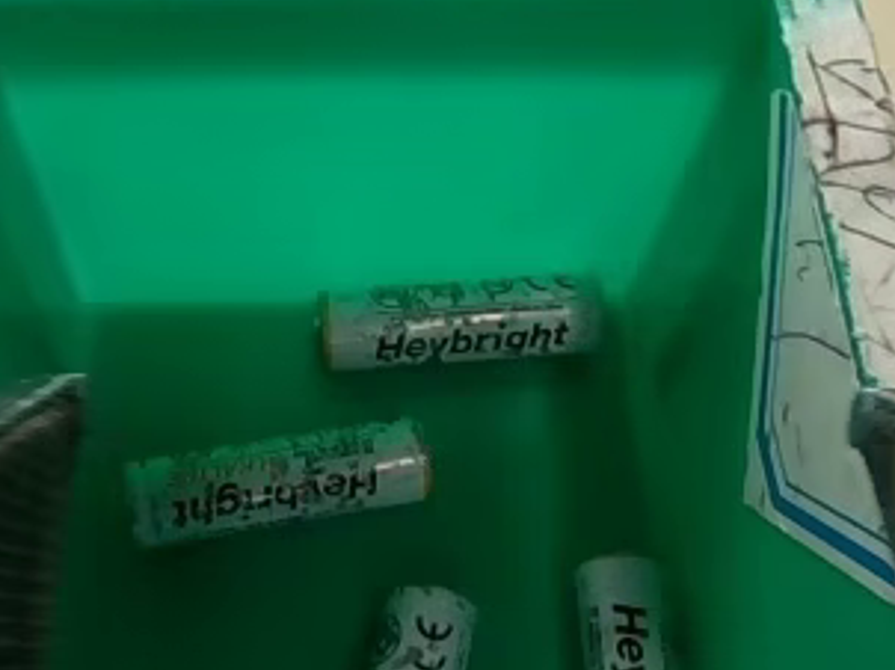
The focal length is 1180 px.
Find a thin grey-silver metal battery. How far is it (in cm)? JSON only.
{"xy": [526, 318], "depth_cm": 20.5}
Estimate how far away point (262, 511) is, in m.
0.190
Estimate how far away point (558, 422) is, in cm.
20.6
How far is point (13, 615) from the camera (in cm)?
7.8
